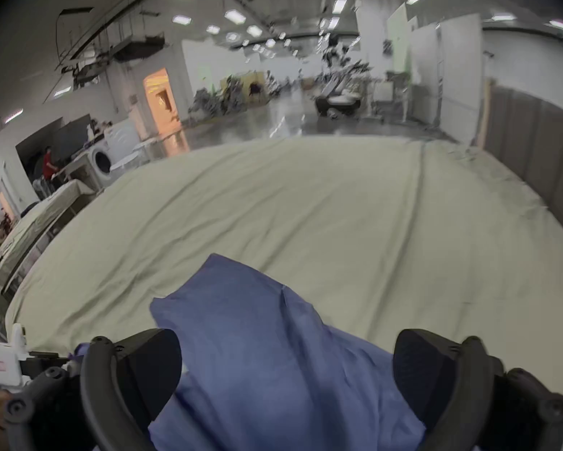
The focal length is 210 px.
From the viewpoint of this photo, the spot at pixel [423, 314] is 7.6 in away.
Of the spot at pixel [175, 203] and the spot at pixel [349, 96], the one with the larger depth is the spot at pixel [349, 96].
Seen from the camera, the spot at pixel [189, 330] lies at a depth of 8.7 in.
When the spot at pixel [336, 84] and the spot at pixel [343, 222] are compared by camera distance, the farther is the spot at pixel [336, 84].
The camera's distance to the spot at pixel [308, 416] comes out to 5.2 in.
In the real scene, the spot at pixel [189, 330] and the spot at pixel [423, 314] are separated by 11.5 in, point to point.
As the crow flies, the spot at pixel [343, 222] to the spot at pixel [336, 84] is 150.2 in.
